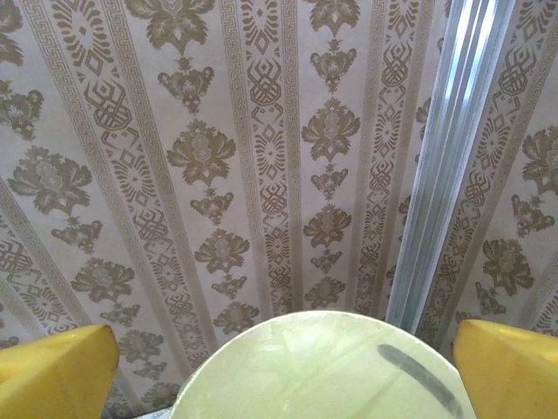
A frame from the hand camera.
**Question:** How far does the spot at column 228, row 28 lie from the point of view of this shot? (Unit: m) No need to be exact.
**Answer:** 0.29

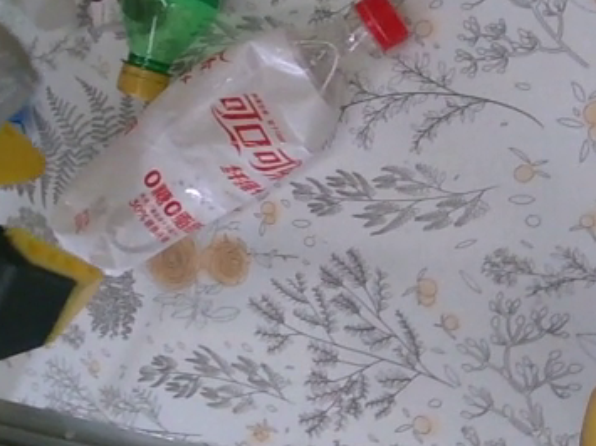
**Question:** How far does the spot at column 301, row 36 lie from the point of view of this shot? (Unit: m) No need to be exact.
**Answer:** 0.37

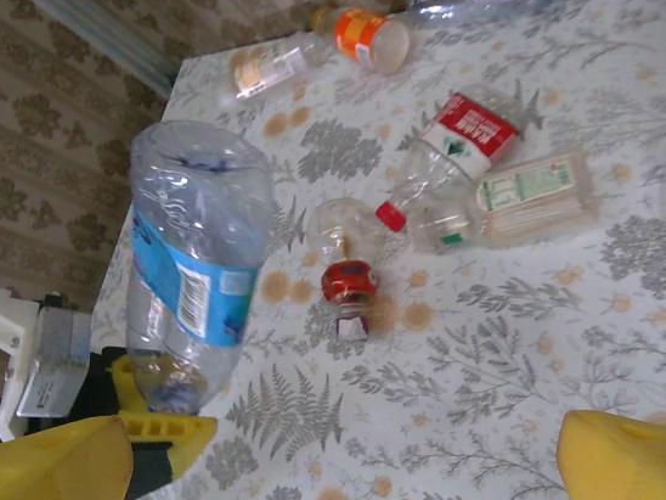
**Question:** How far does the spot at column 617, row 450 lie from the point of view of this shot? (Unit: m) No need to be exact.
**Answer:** 0.07

